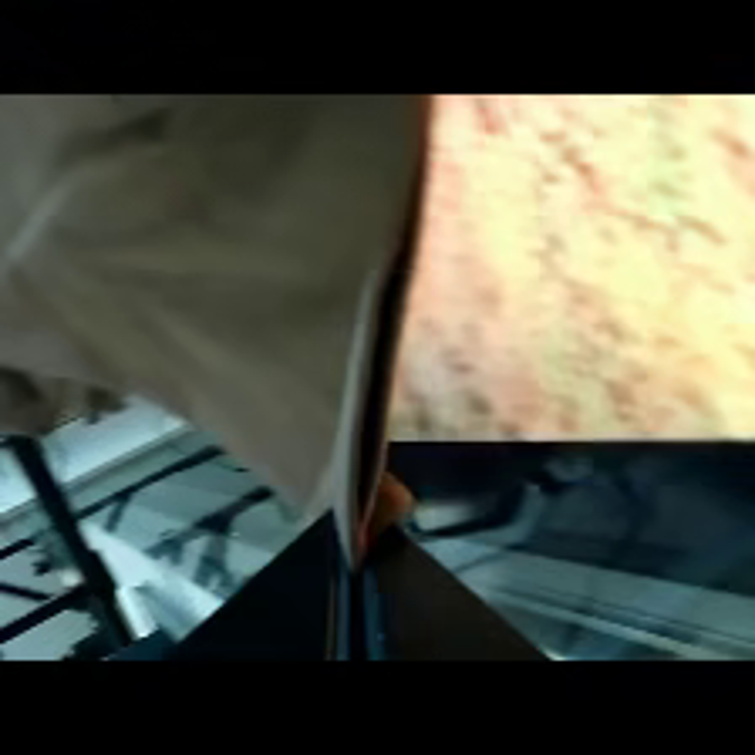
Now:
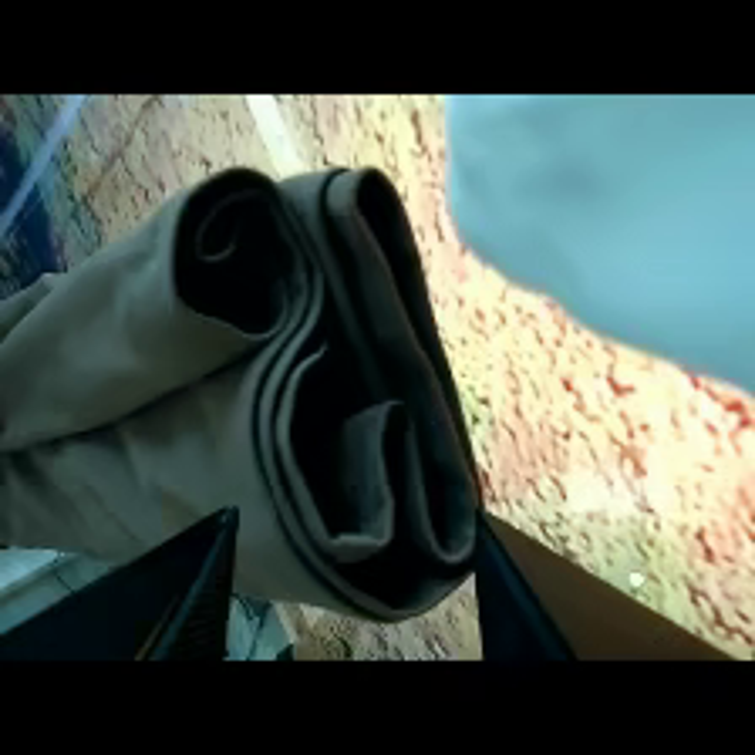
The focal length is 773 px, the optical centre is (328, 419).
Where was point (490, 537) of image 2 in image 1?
on the gripper
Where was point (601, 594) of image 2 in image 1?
on the gripper
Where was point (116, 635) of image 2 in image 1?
on the gripper
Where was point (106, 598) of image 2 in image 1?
on the gripper
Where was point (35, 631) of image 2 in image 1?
on the gripper
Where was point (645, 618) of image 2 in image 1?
on the gripper
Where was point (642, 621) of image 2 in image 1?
on the gripper
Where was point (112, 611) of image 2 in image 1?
on the gripper
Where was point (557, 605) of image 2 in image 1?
on the gripper
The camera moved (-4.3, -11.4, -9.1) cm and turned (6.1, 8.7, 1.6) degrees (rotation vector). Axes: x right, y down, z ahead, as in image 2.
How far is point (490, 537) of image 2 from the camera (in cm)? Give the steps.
In image 1: it moves with the camera, so can't triangulate
Estimated depth ≈ 18.5 cm
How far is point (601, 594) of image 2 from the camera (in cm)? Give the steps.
In image 1: it moves with the camera, so can't triangulate
Estimated depth ≈ 14.9 cm
